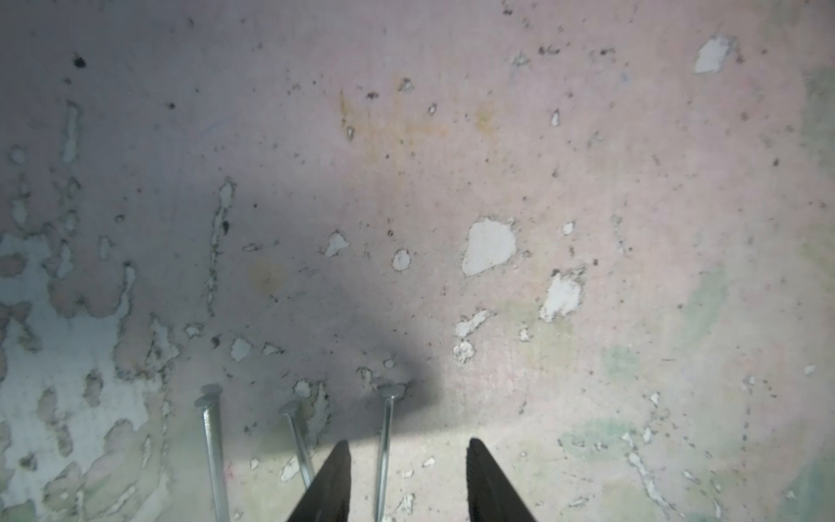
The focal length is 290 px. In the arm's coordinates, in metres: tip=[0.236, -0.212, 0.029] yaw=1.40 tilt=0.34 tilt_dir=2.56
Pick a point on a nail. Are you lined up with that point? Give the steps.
Nail: at (288, 410)
Spot straight below the gripper: (402, 414)
Error right in the image ≈ -0.040 m
Error up in the image ≈ 0.006 m
Image right, in the arm's axes = (cos(yaw), sin(yaw)) = (cos(1.40), sin(1.40)) = (0.170, 0.985)
Image up, in the arm's axes = (-sin(yaw), cos(yaw)) = (-0.985, 0.170)
Move = error right × image right + error up × image up = -0.040 × (0.170, 0.985) + 0.006 × (-0.985, 0.170) = (-0.013, -0.038) m
New position = tip + move = (0.236, -0.212) + (-0.013, -0.038) = (0.223, -0.250) m
Length of the move = √((-0.013)² + (-0.038)²) = 0.040 m
Lined up (within 0.02 m)? 0.040 ≥ 0.02, so no
